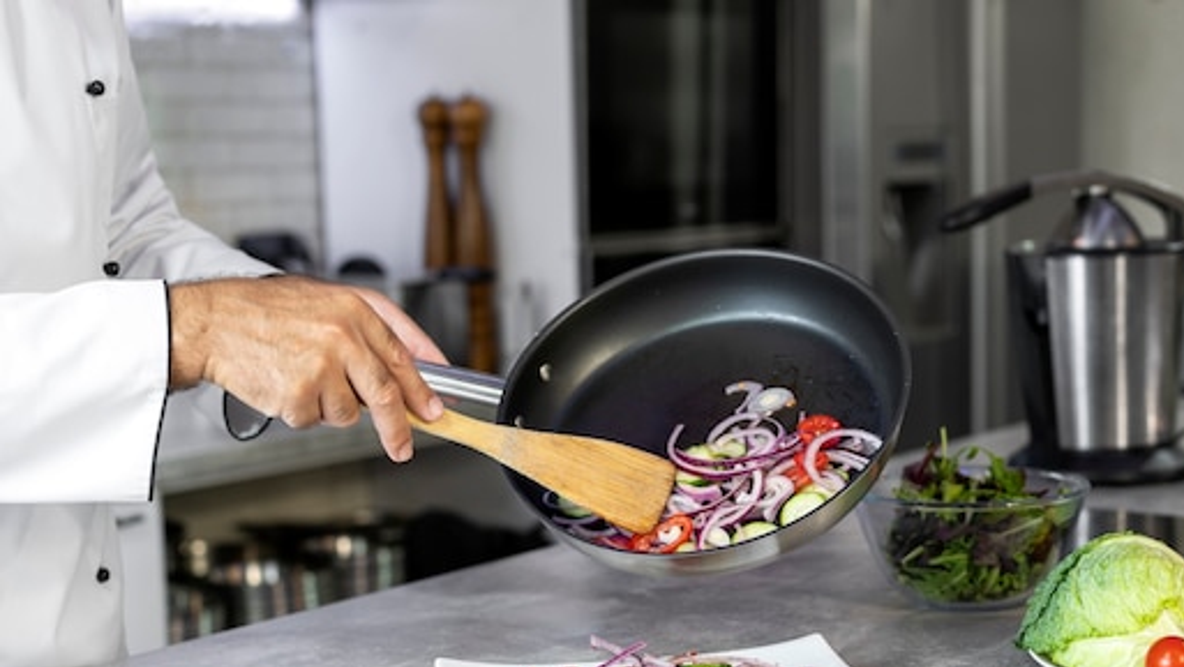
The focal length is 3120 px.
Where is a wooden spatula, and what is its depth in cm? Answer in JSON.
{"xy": [571, 467], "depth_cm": 209.2}
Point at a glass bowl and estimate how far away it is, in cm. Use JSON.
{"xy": [970, 538], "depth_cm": 234.2}
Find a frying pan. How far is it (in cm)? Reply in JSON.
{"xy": [693, 365], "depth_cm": 229.7}
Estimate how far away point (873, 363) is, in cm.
223.8
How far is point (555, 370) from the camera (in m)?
2.29
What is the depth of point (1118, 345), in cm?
287.7
